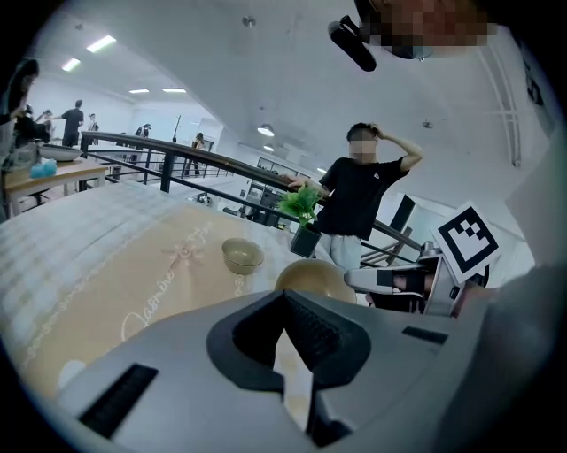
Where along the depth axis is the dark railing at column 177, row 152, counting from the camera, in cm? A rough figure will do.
~68 centimeters.
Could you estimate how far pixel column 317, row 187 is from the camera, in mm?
~871 millimeters.
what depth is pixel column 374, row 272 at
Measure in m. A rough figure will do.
~0.14 meters.
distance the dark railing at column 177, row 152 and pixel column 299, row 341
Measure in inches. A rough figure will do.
~43 inches.
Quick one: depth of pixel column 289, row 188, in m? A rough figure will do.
~0.82 meters.
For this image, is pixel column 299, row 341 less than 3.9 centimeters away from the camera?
No.
